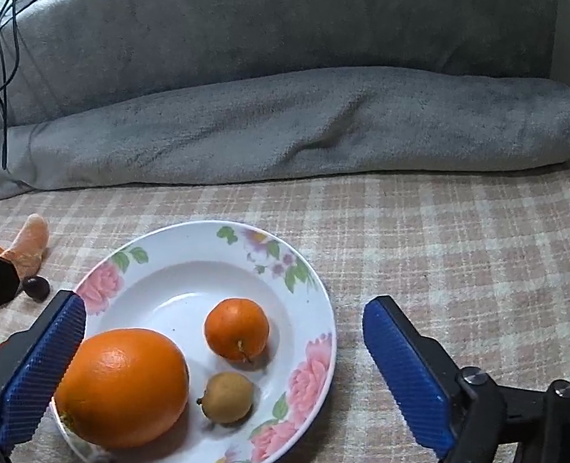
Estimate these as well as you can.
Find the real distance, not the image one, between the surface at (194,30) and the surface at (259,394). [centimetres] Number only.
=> 28.3
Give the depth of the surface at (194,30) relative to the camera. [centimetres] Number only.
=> 27.5
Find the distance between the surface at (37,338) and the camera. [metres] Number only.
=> 0.078
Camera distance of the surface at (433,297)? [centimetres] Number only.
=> 22.8
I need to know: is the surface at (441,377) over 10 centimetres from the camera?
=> No
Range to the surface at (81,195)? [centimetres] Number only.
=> 34.6
